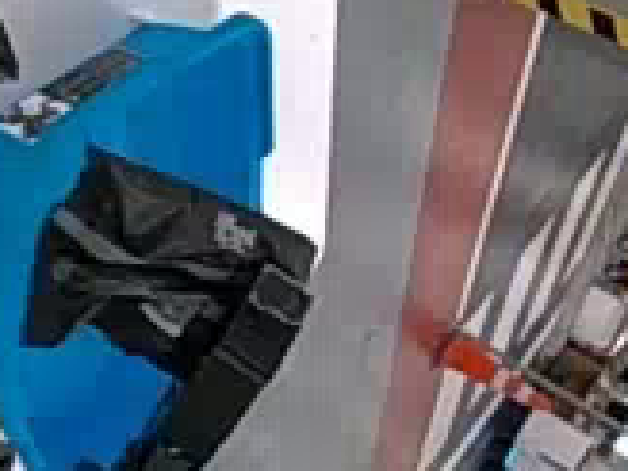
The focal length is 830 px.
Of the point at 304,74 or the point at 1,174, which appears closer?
the point at 1,174

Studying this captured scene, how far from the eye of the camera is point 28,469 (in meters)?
0.516

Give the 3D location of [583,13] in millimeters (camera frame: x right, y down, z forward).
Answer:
(823, -679, 2567)

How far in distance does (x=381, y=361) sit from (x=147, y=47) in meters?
3.901

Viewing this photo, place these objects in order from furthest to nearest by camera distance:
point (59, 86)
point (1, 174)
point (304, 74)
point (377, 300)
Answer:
point (377, 300) > point (304, 74) > point (59, 86) > point (1, 174)

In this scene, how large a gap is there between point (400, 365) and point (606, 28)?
97.36 inches

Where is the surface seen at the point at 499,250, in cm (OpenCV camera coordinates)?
(111.0, 9.5, 500.5)

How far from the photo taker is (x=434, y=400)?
18.835ft

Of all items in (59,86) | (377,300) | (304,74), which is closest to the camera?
(59,86)

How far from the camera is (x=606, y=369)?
358.50 inches

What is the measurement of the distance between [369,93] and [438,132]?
28.89 inches

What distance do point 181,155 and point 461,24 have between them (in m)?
2.578

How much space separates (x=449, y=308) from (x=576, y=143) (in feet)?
4.508

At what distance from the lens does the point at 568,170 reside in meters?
5.426

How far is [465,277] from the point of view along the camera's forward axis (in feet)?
15.670

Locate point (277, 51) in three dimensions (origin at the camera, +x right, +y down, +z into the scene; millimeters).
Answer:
(-29, -145, 657)

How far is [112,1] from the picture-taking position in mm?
487

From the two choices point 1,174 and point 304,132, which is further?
point 304,132

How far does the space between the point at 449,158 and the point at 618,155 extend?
3459 millimetres

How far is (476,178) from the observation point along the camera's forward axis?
4.062 m

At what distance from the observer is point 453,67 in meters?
3.152

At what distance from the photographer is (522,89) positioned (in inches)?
153.92

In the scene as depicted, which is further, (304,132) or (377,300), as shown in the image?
(377,300)
